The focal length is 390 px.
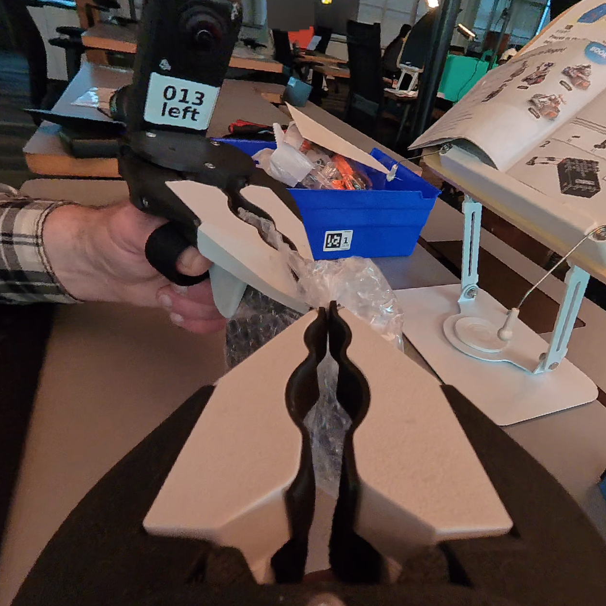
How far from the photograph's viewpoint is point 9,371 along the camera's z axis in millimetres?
316

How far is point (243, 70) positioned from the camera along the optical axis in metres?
1.828

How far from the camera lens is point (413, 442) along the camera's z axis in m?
0.075

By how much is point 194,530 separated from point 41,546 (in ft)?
0.775

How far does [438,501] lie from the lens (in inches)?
2.47

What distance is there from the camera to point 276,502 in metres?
0.065

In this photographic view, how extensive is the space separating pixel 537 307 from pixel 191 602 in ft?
1.886

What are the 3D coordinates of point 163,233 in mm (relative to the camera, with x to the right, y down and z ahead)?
(-70, -34, 211)

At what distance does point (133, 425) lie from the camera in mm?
300

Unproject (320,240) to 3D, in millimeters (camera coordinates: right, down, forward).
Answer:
(27, -82, 540)

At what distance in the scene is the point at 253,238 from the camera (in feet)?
0.623

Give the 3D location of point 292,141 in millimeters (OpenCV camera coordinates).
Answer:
(-10, -214, 558)

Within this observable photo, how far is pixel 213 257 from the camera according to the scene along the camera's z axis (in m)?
0.193

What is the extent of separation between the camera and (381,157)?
2.218 feet
